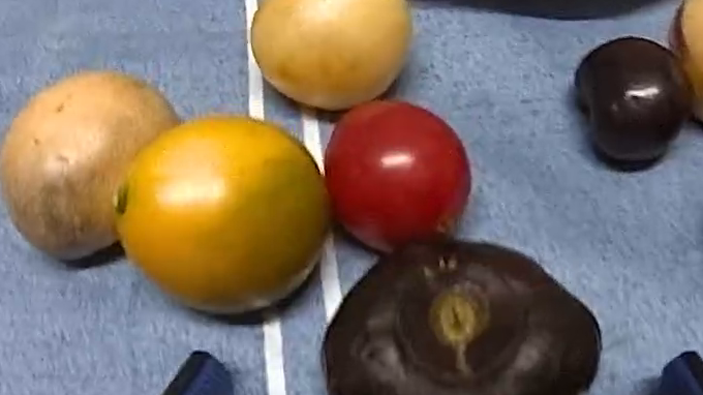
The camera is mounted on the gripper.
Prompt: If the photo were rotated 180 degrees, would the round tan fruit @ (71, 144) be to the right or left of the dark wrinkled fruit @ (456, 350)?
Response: right

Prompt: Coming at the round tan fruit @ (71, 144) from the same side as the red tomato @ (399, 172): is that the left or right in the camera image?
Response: right

